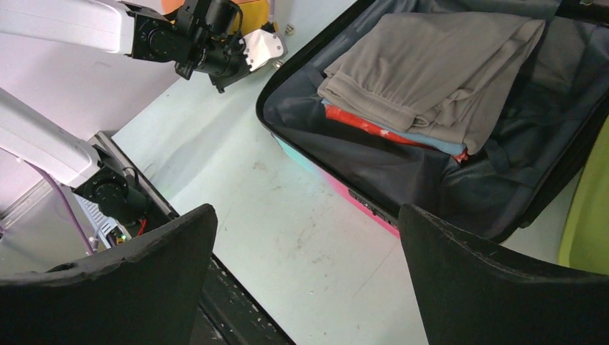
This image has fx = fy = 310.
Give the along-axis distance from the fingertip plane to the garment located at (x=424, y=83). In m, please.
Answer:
That'd be 0.305 m.
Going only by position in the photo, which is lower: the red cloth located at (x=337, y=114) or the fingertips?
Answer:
The fingertips are lower in the photo.
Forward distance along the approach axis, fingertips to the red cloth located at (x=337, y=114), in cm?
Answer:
That'd be 31.9 cm.
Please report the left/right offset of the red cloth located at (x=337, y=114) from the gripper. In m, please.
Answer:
Around 0.051 m right.
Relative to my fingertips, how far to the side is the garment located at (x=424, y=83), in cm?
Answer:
I'd say 17.1 cm right.
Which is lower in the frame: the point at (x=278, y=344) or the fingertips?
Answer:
In the frame, the point at (x=278, y=344) appears lower than the fingertips.
